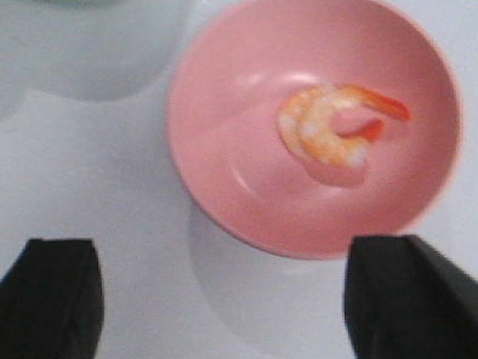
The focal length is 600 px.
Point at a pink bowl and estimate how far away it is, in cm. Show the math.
Position in the image: (292, 38)
Endpoints: (182, 179), (442, 60)
Span in pixels = sqrt((442 - 182)^2 + (179 - 60)^2) = 286 px
True span ≈ 13.5 cm
Distance = focal length * true span / span in pixels = 600 * 13.5 / 286 = 28.3 cm
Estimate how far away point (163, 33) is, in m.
0.353
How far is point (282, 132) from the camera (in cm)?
31.9
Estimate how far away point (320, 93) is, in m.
0.316
